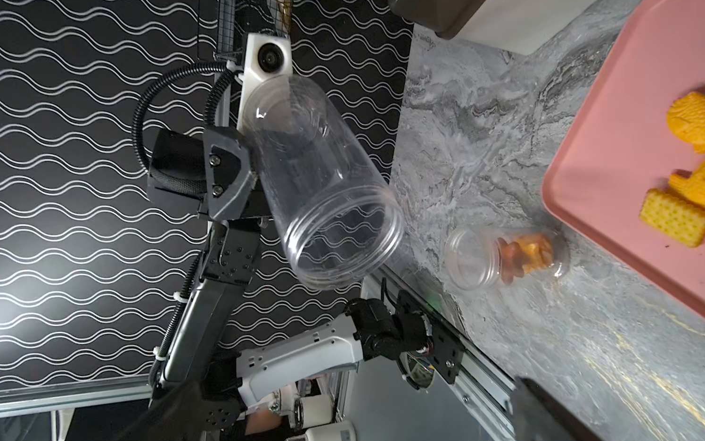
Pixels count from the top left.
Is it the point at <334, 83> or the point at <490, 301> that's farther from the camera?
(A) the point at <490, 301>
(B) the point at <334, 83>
(B)
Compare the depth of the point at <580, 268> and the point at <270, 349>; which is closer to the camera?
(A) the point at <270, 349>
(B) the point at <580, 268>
(B)
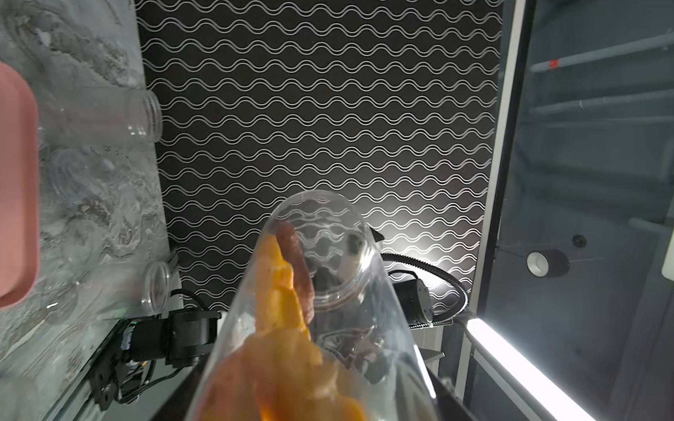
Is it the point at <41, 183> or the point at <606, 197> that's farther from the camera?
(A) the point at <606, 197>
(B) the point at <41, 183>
(A)
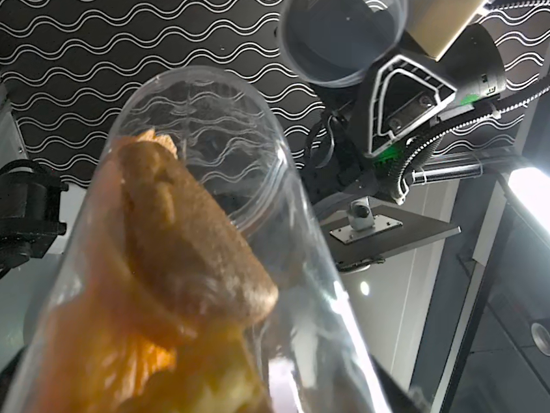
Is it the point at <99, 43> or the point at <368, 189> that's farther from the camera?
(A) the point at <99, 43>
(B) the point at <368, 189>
(A)
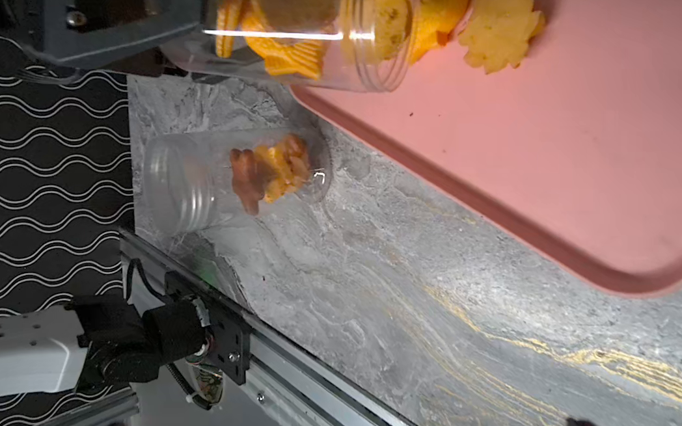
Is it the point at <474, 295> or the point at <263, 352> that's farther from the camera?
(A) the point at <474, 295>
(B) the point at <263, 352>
(B)
